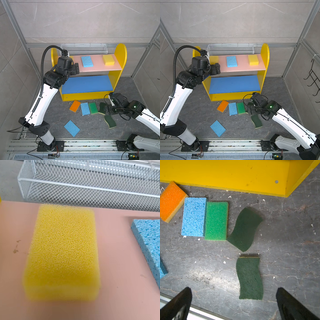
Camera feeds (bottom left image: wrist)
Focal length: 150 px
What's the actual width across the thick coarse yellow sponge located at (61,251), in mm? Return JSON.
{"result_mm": 69}

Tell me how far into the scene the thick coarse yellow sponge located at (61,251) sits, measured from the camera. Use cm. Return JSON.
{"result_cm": 15.4}

